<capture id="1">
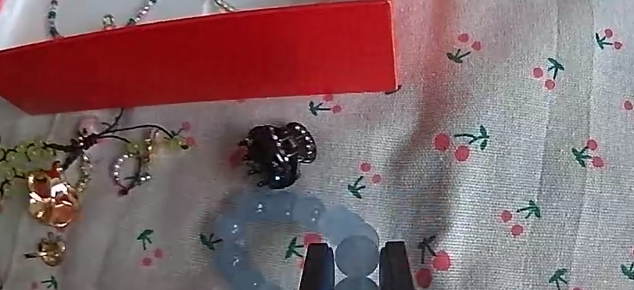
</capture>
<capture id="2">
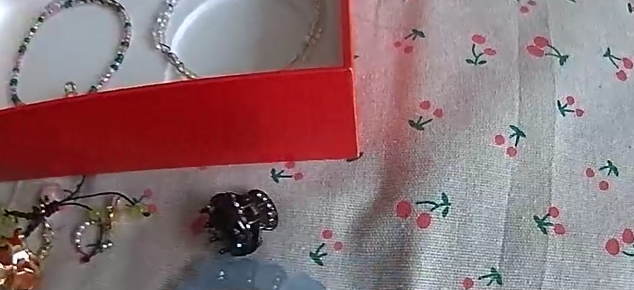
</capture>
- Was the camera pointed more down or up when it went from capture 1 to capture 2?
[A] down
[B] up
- [B] up
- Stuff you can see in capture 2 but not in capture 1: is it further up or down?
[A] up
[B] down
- [A] up
